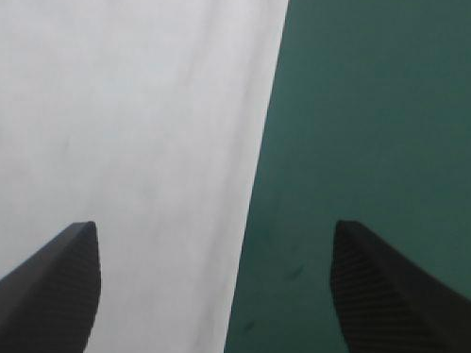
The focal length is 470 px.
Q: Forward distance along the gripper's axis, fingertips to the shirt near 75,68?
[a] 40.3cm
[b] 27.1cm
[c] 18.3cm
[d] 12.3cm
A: [d]
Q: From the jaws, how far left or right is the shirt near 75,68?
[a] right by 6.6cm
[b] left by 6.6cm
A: [b]
